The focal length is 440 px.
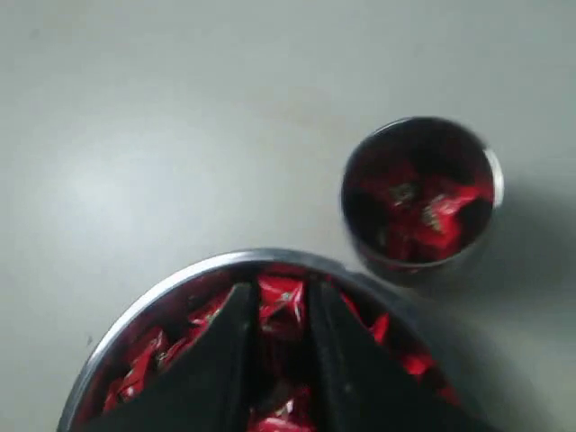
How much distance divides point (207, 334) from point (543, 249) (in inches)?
8.42

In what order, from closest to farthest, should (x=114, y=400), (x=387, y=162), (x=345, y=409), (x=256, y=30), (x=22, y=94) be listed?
(x=345, y=409) < (x=387, y=162) < (x=114, y=400) < (x=256, y=30) < (x=22, y=94)

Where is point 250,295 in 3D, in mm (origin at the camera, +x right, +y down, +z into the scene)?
(-9, 24, 106)

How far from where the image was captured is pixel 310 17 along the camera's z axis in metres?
0.320

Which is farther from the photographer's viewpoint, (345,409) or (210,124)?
(210,124)

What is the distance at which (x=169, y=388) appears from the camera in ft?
0.229

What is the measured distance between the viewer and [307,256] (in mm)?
238

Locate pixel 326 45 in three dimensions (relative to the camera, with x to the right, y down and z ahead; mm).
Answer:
(28, -106, 310)

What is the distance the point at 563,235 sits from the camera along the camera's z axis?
0.238 metres

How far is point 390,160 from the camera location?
224mm

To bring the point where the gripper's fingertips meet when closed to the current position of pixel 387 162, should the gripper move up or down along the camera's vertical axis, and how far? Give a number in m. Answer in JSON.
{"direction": "up", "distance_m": 0.049}

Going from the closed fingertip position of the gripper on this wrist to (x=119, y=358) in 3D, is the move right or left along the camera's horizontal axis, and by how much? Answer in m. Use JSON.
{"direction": "left", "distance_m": 0.098}

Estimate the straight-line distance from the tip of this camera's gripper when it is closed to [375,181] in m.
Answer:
0.126

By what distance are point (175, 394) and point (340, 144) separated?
23.5cm

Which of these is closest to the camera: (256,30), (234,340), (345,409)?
(345,409)

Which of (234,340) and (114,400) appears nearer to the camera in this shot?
(234,340)

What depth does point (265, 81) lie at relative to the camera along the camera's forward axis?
1.040ft

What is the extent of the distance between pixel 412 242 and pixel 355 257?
44 mm

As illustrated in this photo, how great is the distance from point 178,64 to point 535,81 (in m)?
0.246

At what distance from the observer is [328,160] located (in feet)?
0.942

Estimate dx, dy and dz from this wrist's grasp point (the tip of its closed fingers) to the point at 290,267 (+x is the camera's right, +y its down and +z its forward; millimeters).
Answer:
(2, 7, 122)

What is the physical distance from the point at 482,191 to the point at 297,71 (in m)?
0.164

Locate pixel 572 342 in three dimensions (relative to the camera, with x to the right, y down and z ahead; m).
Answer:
(0.143, 0.073, 0.224)

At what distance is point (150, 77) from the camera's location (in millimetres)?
349

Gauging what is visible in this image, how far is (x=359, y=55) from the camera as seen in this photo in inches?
11.83

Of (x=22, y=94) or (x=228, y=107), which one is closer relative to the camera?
(x=228, y=107)

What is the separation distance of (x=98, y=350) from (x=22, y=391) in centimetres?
9.9
